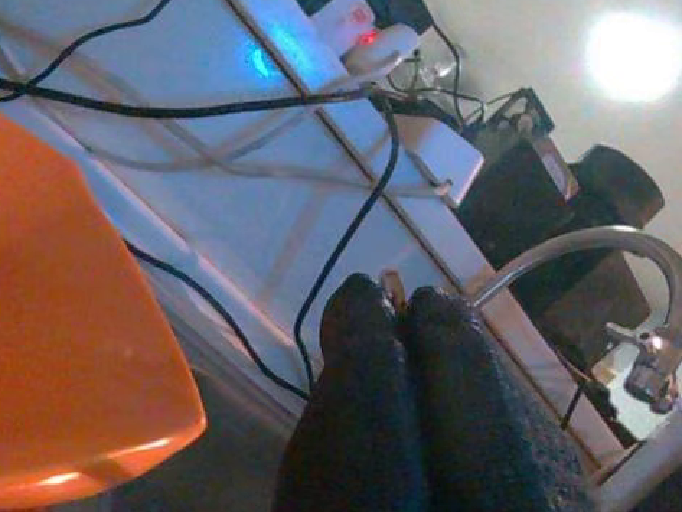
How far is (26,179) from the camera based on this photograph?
250mm

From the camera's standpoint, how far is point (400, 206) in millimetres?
531

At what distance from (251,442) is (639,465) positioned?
383 mm

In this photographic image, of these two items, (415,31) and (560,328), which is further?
(560,328)

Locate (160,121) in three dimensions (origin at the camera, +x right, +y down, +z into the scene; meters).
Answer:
(-0.138, -0.102, 0.449)

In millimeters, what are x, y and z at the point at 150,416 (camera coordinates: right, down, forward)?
(-65, 54, 197)

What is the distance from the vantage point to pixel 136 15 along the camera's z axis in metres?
0.416

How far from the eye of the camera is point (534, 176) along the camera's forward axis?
66.6cm

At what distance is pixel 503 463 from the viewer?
59 mm

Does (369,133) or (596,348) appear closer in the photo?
(369,133)

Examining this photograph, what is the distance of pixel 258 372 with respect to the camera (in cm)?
53.1

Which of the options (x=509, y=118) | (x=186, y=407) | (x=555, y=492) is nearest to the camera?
(x=555, y=492)

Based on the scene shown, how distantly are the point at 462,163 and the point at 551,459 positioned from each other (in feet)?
1.494

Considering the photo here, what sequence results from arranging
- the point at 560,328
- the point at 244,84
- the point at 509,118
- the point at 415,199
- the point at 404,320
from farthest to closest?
the point at 509,118
the point at 560,328
the point at 415,199
the point at 244,84
the point at 404,320

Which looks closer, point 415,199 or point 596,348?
point 415,199

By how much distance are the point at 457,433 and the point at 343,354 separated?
1.8cm

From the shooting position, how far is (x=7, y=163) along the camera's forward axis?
247mm

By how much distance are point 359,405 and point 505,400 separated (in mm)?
17

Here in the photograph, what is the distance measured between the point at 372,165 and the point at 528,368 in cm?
28.6

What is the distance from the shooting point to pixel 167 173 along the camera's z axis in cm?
47.5

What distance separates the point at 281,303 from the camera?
53.8cm

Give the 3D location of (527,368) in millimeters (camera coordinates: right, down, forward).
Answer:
(198, 121, 615)

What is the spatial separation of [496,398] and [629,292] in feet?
2.334
